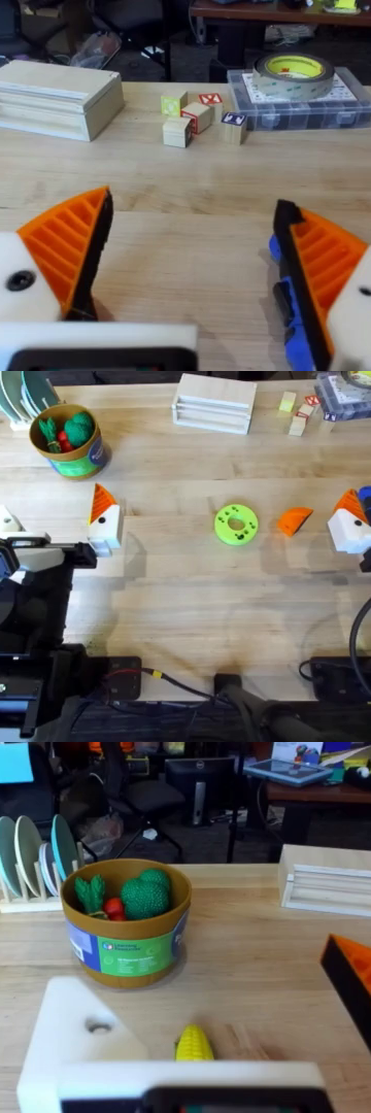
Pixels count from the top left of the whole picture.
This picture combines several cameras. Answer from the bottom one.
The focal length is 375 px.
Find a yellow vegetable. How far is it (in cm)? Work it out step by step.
Pixel: (195, 1044)
Opposite edges: (177, 1043), (208, 1041)
Apparent size = √((208 − 177)² + (1043 − 1041)²) = 31 px
Physical size ≈ 2.8 cm
Distance = focal length × physical size ÷ apparent size = 375 × 2.8 ÷ 31 = 33.9 cm
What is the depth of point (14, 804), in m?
1.872
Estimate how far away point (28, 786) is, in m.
1.825
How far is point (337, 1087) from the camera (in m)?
0.317
